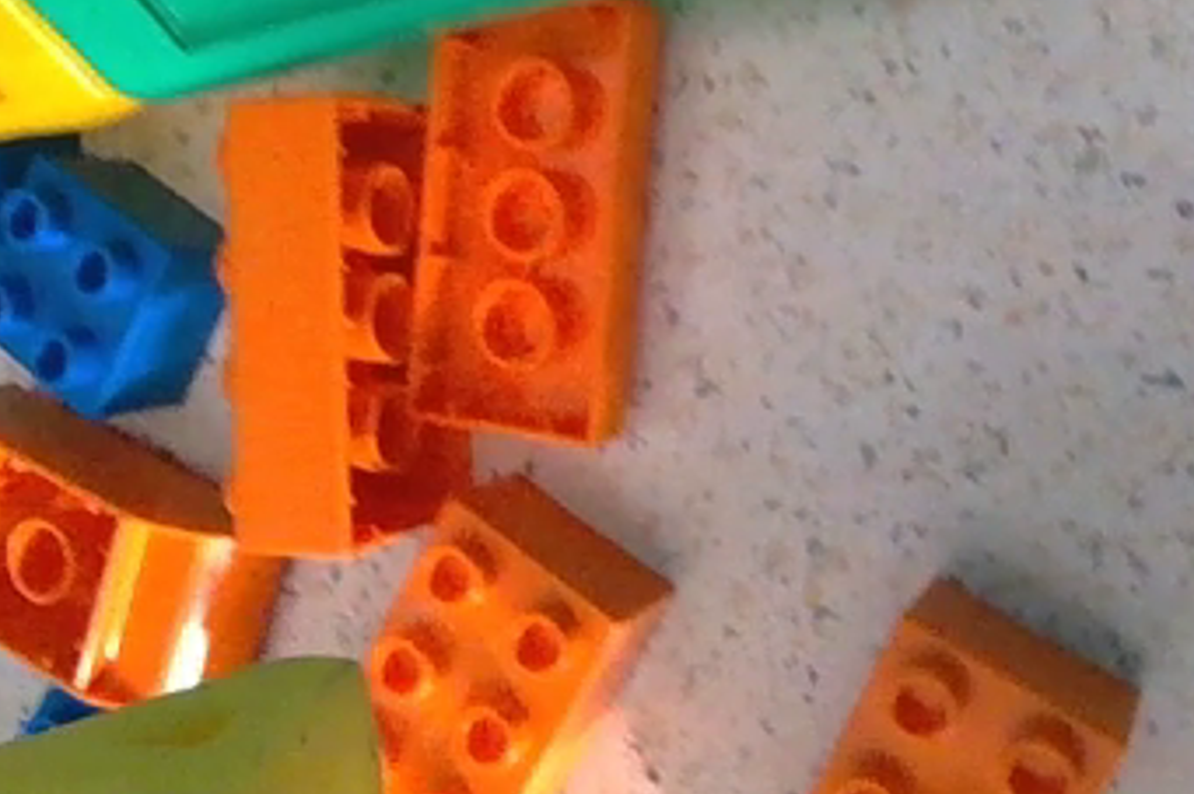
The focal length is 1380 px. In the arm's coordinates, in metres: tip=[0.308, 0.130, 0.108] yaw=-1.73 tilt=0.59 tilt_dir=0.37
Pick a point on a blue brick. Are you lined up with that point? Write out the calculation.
Blue brick: at (103, 292)
Where the gripper would land: (1045, 496)
Error right in the picture ≈ -0.138 m
Error up in the picture ≈ 0.028 m
Picture right, in the arm's axes = (cos(yaw), sin(yaw)) = (cos(-1.73), sin(-1.73)) = (-0.159, -0.987)
Picture up, in the arm's axes = (-sin(yaw), cos(yaw)) = (0.987, -0.159)
Move = error right × picture right + error up × picture up = -0.138 × (-0.159, -0.987) + 0.028 × (0.987, -0.159) = (0.050, 0.132) m
Target = tip + move = (0.308, 0.130) + (0.050, 0.132) = (0.358, 0.262) m
Length of the move = √(0.050² + 0.132²) = 0.141 m
Lined up (within 0.02 m)? 0.141 ≥ 0.02, so no
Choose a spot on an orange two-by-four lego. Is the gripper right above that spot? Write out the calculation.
Orange two-by-four lego: at (78, 550)
Where the gripper would land: (1045, 496)
Error right in the picture ≈ -0.148 m
Error up in the picture ≈ -0.012 m
Picture right, in the arm's axes = (cos(yaw), sin(yaw)) = (cos(-1.73), sin(-1.73)) = (-0.159, -0.987)
Picture up, in the arm's axes = (-sin(yaw), cos(yaw)) = (0.987, -0.159)
Move = error right × picture right + error up × picture up = -0.148 × (-0.159, -0.987) + (-0.012) × (0.987, -0.159) = (0.012, 0.148) m
Target = tip + move = (0.308, 0.130) + (0.012, 0.148) = (0.320, 0.278) m
Length of the move = √(0.012² + 0.148²) = 0.148 m
Lined up (within 0.02 m)? 0.148 ≥ 0.02, so no
